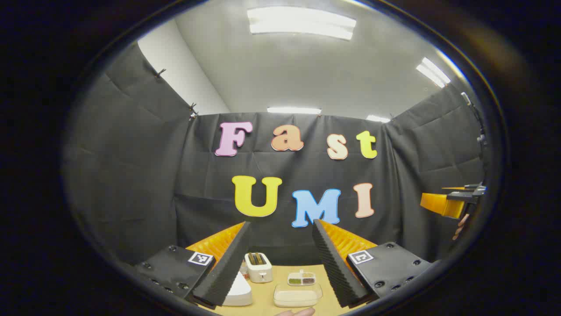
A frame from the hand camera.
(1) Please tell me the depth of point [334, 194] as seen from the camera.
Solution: Measured from the camera, point [334, 194] is 922 mm away.
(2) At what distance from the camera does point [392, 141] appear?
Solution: The z-distance from the camera to point [392, 141] is 926 mm.
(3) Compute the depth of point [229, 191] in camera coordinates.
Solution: The z-distance from the camera to point [229, 191] is 952 mm.
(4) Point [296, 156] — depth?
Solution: Point [296, 156] has a depth from the camera of 1043 mm.
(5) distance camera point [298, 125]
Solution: Seen from the camera, point [298, 125] lies at a depth of 1148 mm.
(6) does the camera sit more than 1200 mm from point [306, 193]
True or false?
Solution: False.
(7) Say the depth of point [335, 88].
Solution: Point [335, 88] has a depth from the camera of 2285 mm.
